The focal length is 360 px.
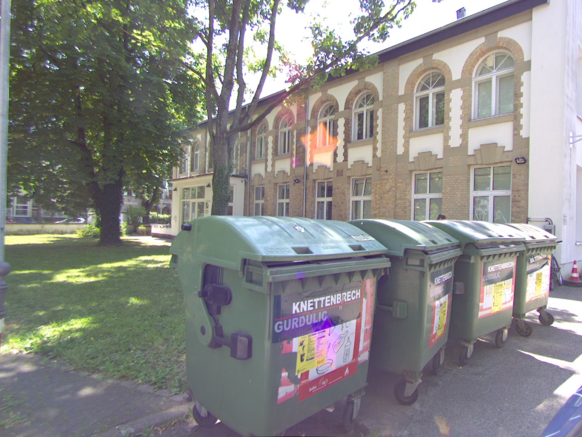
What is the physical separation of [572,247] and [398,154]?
19.6ft

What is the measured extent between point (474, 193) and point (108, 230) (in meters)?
14.6

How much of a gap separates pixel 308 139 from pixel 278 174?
2542 millimetres

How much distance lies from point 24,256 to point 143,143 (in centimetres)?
557

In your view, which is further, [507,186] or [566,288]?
[507,186]

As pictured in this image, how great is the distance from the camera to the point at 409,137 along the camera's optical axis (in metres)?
13.1

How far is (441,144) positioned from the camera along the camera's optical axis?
12207 millimetres

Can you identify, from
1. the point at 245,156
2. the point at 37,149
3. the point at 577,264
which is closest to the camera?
the point at 577,264

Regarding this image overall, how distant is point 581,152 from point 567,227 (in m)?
2.64

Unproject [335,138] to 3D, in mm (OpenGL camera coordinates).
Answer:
(1958, 3347, -15752)

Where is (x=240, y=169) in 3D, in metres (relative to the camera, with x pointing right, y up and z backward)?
(-2.91, 2.75, -21.10)

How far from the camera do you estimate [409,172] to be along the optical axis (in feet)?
42.8

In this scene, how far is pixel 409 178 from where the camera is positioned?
13036 millimetres

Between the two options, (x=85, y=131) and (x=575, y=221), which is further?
(x=85, y=131)

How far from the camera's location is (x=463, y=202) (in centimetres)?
1152

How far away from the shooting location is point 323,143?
17203 mm

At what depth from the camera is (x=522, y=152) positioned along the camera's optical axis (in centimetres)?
1028

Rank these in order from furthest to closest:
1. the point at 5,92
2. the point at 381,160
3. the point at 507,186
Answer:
the point at 381,160, the point at 507,186, the point at 5,92

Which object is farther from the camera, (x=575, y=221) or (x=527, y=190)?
(x=575, y=221)

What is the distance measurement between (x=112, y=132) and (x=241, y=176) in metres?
7.53

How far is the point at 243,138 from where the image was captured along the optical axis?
2097cm

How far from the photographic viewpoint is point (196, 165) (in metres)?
26.7

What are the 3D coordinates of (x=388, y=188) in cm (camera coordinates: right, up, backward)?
(367, 109, -1355)
